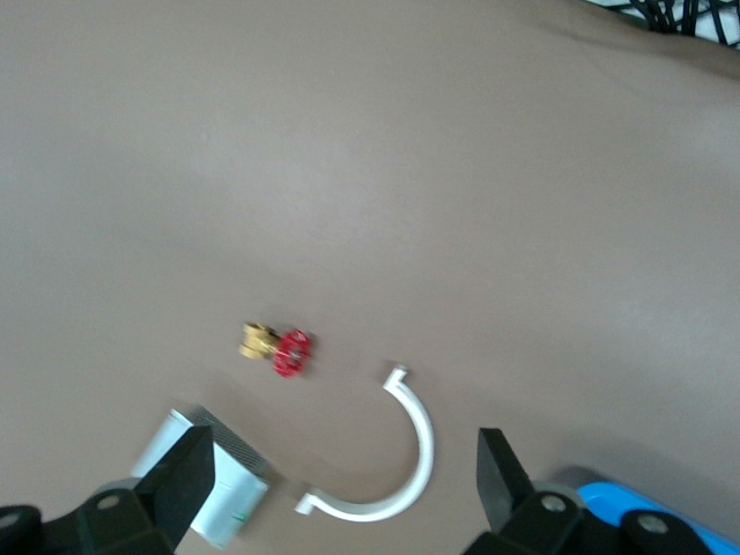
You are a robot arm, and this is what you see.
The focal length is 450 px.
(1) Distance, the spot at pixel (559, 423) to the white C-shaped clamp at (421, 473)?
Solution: 15.2 centimeters
